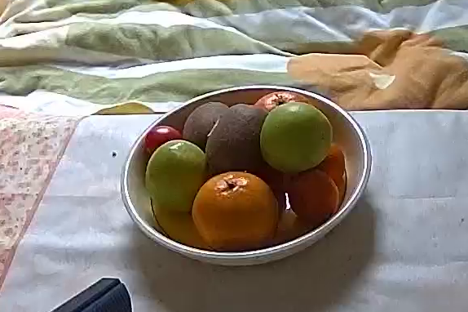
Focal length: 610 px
gripper opening for the orange at (236,209) - 0.06 m.
proximity winner the white bowl at (361,152) vs the orange at (236,209) - The orange.
the tablecloth at (441,291) z distance from camera - 0.42 m.
